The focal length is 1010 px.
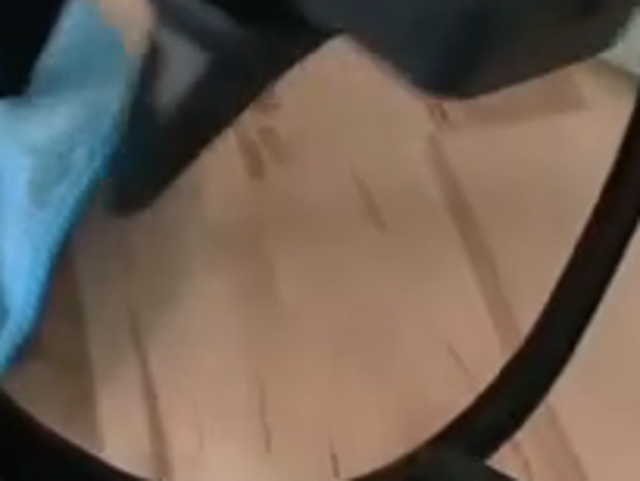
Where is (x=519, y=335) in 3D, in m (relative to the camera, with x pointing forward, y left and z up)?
(0.231, -0.042, -0.021)

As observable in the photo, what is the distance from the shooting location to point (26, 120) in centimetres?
24.9

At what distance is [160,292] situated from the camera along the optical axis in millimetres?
228

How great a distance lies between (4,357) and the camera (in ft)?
0.69

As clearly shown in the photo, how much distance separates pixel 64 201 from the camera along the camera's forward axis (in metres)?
0.23

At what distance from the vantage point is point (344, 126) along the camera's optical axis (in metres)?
0.26

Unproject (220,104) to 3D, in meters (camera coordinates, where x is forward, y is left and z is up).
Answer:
(0.207, 0.021, 0.027)

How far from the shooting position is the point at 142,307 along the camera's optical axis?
0.738 ft

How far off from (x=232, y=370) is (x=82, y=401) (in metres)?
0.03

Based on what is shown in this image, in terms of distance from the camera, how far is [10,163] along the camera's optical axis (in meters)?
0.24

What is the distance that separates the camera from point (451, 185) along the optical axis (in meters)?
0.25

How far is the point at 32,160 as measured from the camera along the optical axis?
0.791 feet

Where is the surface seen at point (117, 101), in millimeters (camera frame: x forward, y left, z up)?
(253, 52, 35)
